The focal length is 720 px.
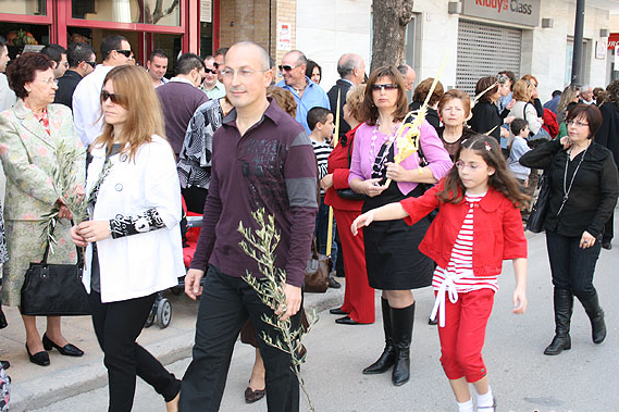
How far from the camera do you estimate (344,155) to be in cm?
540

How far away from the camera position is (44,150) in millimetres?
4893

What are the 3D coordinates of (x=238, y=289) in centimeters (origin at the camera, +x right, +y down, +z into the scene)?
(-33, 39, 339)

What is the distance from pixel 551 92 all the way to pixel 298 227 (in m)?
21.9

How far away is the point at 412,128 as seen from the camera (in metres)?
4.47

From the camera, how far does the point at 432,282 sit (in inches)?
169

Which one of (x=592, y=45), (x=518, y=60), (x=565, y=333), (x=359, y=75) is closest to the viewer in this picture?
(x=565, y=333)

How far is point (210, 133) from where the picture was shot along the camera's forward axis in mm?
5626

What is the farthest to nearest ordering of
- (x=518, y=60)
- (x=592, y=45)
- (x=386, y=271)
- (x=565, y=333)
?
(x=592, y=45) → (x=518, y=60) → (x=565, y=333) → (x=386, y=271)

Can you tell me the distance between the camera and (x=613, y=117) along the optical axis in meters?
9.18

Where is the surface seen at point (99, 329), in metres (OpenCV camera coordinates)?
(-1.06, 0.63, 3.67)

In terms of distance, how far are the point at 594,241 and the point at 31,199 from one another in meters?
4.02

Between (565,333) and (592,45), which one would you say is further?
(592,45)

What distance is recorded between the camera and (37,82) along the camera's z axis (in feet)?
15.8

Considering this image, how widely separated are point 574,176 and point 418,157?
1564 mm

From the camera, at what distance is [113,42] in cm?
688

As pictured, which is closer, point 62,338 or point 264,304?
point 264,304

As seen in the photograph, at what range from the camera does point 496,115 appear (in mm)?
9149

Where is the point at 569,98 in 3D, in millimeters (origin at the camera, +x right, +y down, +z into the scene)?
(4114, -1704, 11422)

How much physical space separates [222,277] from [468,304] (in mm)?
1423

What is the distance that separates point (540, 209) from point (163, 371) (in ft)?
10.9

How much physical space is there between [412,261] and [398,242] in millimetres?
149

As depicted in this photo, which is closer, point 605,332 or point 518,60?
point 605,332
